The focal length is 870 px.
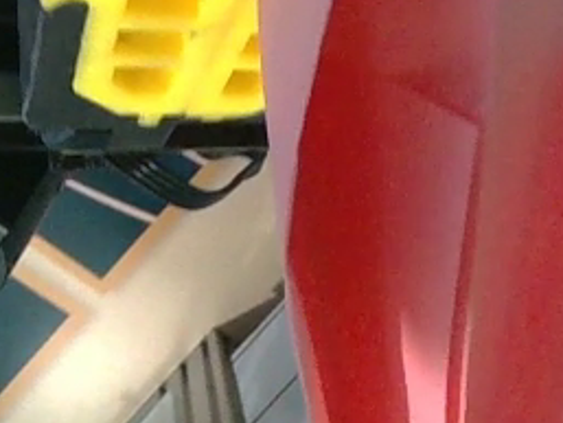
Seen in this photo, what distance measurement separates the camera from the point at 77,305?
79.1cm

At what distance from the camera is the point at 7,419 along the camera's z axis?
2.683ft

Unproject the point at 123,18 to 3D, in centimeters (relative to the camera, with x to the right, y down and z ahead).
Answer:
(-2.0, -2.5, 11.3)

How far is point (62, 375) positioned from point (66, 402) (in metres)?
0.028

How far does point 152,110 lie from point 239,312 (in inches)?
27.51

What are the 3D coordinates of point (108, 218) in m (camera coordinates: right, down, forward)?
(-0.148, 0.005, 0.768)

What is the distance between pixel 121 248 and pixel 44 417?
0.179 m

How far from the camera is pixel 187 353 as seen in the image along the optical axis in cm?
82.9

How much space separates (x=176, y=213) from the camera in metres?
0.776

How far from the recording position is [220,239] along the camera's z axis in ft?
2.604

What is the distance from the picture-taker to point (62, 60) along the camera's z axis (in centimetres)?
11.9

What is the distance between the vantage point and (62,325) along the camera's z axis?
0.795 meters

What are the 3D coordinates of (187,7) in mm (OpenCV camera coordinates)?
(-12, -27, 115)

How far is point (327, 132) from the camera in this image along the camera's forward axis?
0.101 metres

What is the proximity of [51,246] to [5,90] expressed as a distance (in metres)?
0.619

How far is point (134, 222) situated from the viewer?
2.539 ft
